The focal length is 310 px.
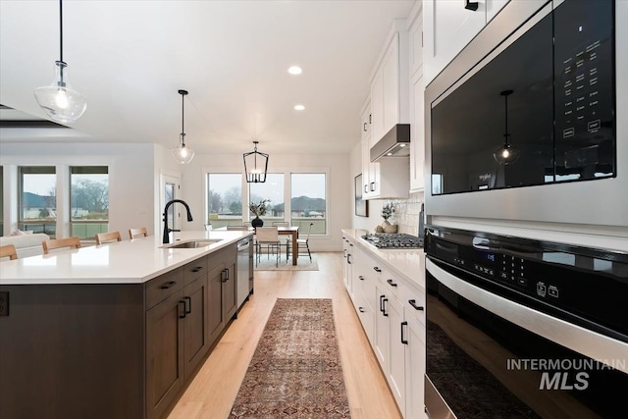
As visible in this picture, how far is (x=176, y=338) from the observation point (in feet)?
5.95

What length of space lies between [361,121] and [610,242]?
480 cm

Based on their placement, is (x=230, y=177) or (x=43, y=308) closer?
(x=43, y=308)

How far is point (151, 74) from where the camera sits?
3346 mm

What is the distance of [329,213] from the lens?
8.41 meters

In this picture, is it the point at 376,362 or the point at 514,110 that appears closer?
the point at 514,110

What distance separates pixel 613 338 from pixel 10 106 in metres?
6.40

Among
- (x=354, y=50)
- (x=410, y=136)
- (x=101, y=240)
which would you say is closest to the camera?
(x=410, y=136)

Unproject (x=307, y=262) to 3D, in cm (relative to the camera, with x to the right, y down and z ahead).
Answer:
(-14, 115, 670)

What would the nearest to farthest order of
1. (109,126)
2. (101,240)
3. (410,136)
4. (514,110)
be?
(514,110)
(410,136)
(101,240)
(109,126)

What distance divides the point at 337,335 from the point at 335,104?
3007 mm

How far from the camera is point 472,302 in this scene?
732 mm

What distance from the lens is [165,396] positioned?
165 centimetres

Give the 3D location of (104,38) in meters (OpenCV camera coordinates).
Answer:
(-1.79, -1.46, 2.64)

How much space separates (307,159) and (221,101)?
170 inches

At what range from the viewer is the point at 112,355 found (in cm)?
144

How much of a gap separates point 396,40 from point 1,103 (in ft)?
17.5

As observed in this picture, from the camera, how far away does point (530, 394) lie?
22.2 inches

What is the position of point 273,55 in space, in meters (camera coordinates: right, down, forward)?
(-0.39, -1.46, 2.93)

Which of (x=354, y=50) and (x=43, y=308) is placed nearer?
(x=43, y=308)

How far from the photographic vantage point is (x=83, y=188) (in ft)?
23.3

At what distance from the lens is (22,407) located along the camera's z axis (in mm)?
1438

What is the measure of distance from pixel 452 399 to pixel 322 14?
8.17 ft
